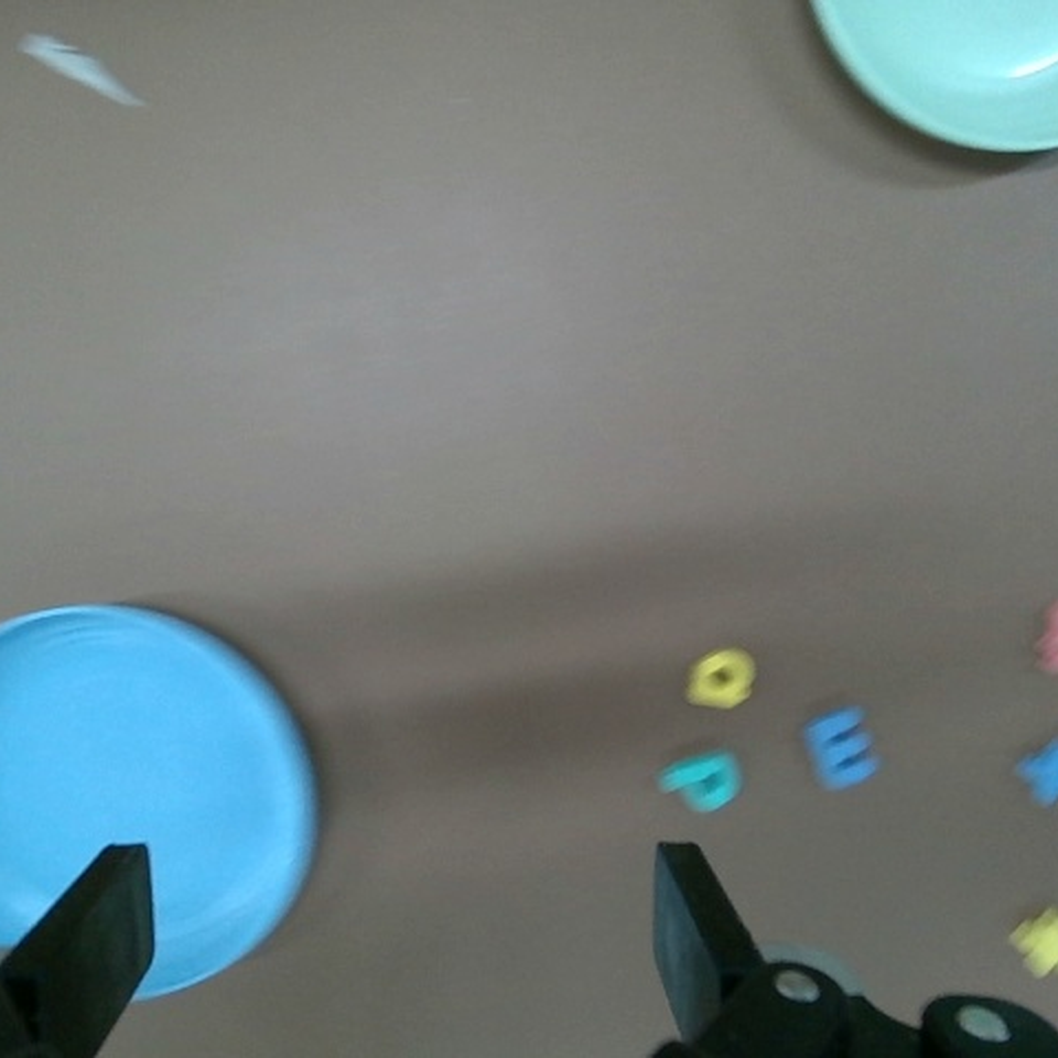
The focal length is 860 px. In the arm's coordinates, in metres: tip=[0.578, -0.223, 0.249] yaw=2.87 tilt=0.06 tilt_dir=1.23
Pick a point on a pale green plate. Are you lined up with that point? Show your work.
Pale green plate: pixel (1003, 69)
Spot straight below the gripper: (440, 588)
Error right in the image ≈ 0.261 m
Error up in the image ≈ 0.237 m
Image right, in the arm's axes = (cos(yaw), sin(yaw)) = (cos(2.87), sin(2.87)) = (-0.963, 0.268)
Image up, in the arm's axes = (-sin(yaw), cos(yaw)) = (-0.268, -0.963)
Move = error right * image right + error up * image up = 0.261 * (-0.963, 0.268) + 0.237 * (-0.268, -0.963) = (-0.315, -0.158) m
Target = tip + move = (0.578, -0.223) + (-0.315, -0.158) = (0.263, -0.381) m
Length of the move = sqrt((-0.315)^2 + (-0.158)^2) = 0.352 m
Lined up (within 0.02 m)? 0.352 >= 0.02, so no
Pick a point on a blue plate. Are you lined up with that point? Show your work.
Blue plate: pixel (78, 794)
Spot straight below the gripper: (440, 588)
Error right in the image ≈ -0.184 m
Error up in the image ≈ -0.101 m
Image right, in the arm's axes = (cos(yaw), sin(yaw)) = (cos(2.87), sin(2.87)) = (-0.963, 0.268)
Image up, in the arm's axes = (-sin(yaw), cos(yaw)) = (-0.268, -0.963)
Move = error right * image right + error up * image up = -0.184 * (-0.963, 0.268) + (-0.101) * (-0.268, -0.963) = (0.204, 0.048) m
Target = tip + move = (0.578, -0.223) + (0.204, 0.048) = (0.782, -0.175) m
Length of the move = sqrt(0.204^2 + 0.048^2) = 0.210 m
Lined up (within 0.02 m)? 0.210 >= 0.02, so no
